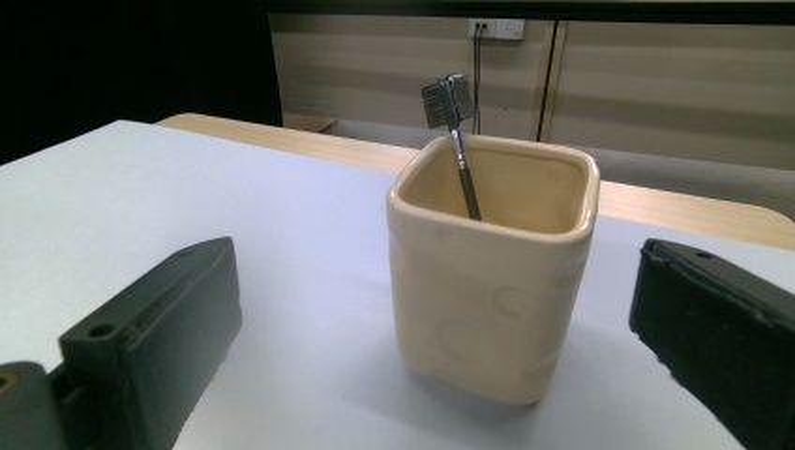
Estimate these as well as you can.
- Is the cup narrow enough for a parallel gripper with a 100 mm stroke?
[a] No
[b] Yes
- b
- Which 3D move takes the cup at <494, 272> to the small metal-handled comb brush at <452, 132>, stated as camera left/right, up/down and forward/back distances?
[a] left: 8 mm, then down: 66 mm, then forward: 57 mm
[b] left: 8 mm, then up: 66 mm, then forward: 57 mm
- b
